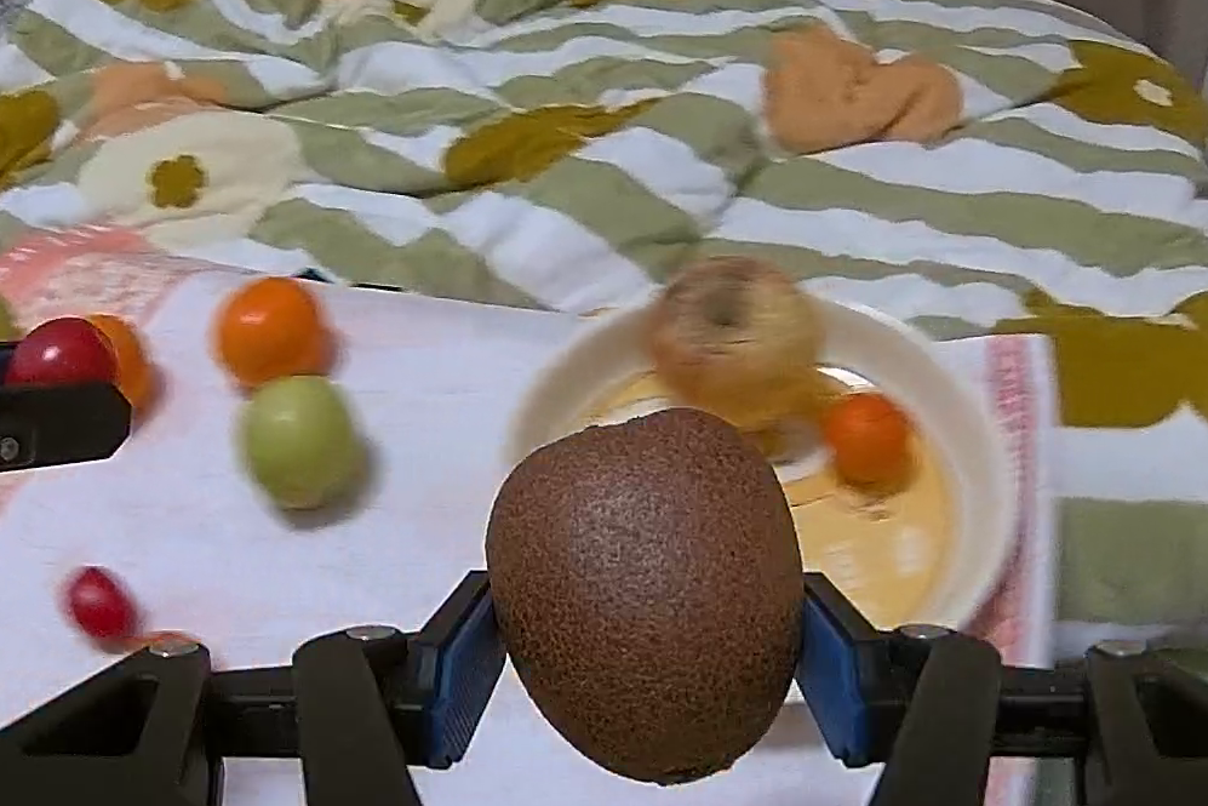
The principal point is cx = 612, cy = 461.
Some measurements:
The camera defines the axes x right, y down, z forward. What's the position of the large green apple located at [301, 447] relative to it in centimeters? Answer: (-13.5, 2.9, 34.5)
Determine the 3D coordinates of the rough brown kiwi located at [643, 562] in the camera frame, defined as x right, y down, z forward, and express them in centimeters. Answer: (0.1, 2.6, 12.4)
